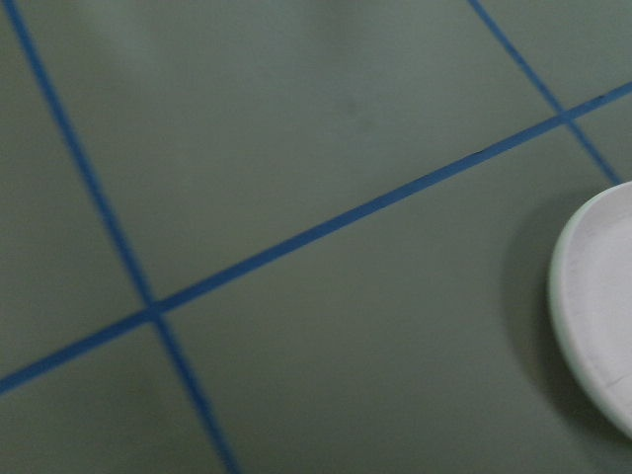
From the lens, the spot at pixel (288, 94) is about 409 millimeters away.
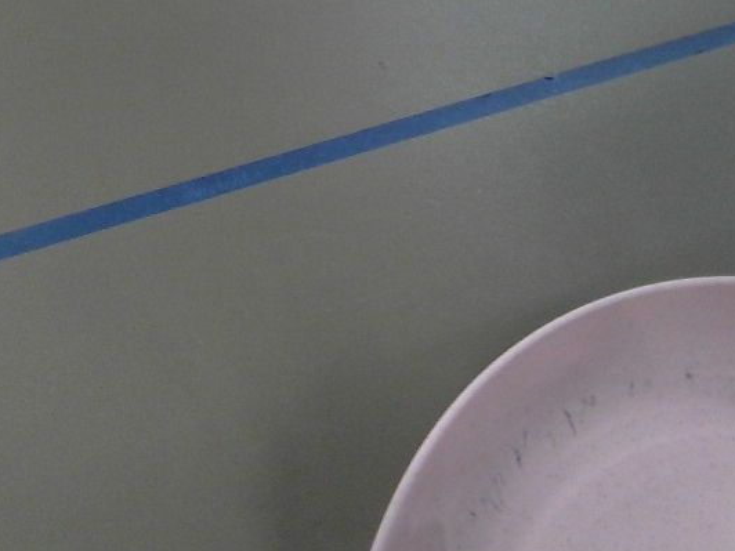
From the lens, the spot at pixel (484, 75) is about 259 millimeters away.
